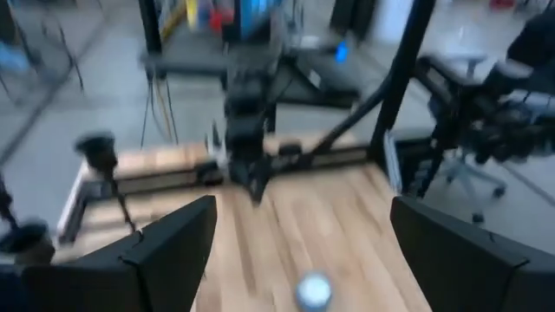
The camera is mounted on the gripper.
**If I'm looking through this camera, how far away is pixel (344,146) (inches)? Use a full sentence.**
The camera is separated from pixel (344,146) by 31.7 inches.

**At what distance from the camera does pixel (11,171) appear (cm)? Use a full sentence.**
From where the picture was taken, pixel (11,171) is about 178.5 centimetres away.

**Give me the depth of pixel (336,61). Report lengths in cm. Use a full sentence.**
Pixel (336,61) has a depth from the camera of 107.6 centimetres.

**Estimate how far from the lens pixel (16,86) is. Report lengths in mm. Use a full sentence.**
Looking through the camera, pixel (16,86) is about 2702 millimetres away.

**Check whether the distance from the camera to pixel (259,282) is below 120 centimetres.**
Yes.

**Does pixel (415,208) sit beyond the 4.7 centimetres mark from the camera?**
Yes.

